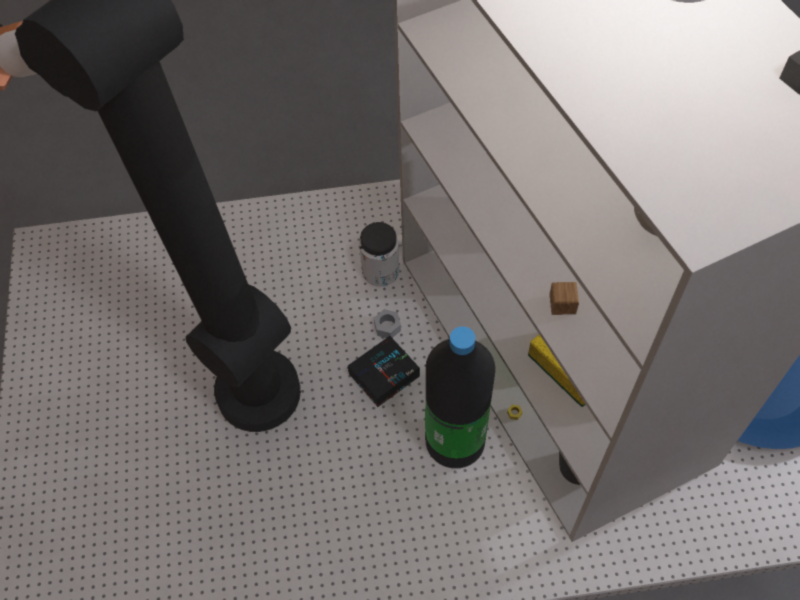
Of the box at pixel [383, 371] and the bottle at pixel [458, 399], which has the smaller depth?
bottle

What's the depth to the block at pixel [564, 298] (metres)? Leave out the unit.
1.07

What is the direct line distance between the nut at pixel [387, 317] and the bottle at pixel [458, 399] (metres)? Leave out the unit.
0.35

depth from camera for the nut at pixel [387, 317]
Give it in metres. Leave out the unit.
1.48

